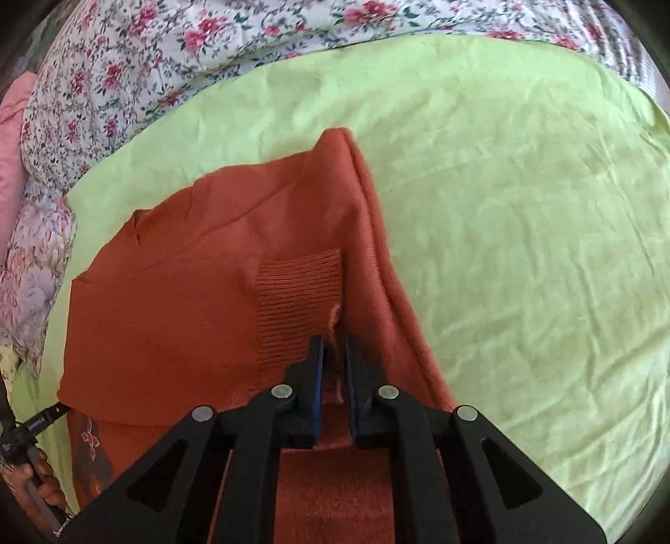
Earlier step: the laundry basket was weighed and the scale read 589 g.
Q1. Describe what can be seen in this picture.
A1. A black two-jawed gripper reaches over a rust-orange knitted garment on a light green sheet, with floral fabric behind it and a hand holding a black device at the lower left.

Q2. In terms of distance to the camera, which is greater: the spot at (x=358, y=92) or the spot at (x=387, y=347)? Answer in a sentence.
A2. I'd go with the spot at (x=358, y=92).

Q3. Is it the spot at (x=196, y=80) or the sweater at pixel (x=201, y=301) that's closer to the camera? Answer in a sentence.
A3. I'd say the sweater at pixel (x=201, y=301).

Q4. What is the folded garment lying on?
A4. A light green sheet

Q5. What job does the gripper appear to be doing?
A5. It seems to be folding a piece of clothing.

Q6. how far is the spot at (x=446, y=288) from the sweater at pixel (x=201, y=301) in real life
Answer in a sentence.
A6. My estimate is 168 mm.

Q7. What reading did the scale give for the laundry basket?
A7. 589 g

